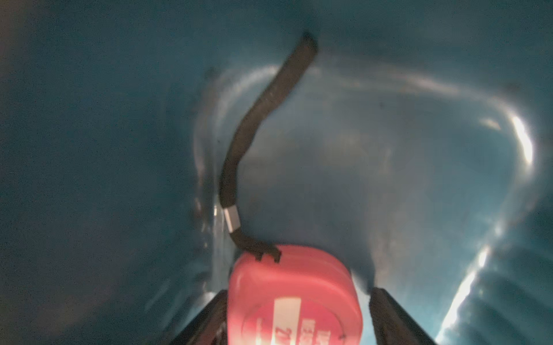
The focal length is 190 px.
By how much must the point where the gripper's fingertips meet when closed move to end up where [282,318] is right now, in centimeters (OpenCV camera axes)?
(-0.3, 0.2, -1.6)

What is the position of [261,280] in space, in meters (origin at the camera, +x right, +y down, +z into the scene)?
(-0.011, 0.038, 0.079)

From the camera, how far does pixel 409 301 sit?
0.10 metres

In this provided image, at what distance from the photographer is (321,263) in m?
0.09

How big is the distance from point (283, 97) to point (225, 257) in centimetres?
7.4

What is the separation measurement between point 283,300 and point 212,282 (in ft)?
0.14

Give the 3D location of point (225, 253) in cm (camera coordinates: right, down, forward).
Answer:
(-3.1, 3.3, 9.3)

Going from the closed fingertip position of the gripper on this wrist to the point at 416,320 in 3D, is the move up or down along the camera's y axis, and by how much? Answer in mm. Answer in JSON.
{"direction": "down", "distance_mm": 22}

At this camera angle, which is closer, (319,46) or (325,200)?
(319,46)

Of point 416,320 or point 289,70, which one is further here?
point 416,320

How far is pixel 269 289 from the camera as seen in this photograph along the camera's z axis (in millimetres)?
78

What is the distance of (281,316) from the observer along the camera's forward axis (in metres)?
0.08

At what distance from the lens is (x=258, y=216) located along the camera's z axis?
0.291 ft

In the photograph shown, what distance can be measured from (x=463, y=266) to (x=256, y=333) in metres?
0.10

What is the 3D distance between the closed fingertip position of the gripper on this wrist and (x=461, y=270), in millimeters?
88

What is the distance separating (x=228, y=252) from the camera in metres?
0.09

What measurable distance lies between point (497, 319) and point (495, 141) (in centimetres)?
7.7

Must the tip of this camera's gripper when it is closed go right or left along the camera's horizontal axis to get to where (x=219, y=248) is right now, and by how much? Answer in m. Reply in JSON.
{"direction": "left", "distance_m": 0.033}

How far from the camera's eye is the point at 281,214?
89 millimetres

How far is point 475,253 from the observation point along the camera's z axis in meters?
0.10

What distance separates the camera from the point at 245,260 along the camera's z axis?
0.09 m

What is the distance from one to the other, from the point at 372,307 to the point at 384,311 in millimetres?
13

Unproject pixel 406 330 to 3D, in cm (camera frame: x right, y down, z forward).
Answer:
(3.9, 4.6, 6.4)

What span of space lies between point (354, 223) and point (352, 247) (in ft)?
0.04
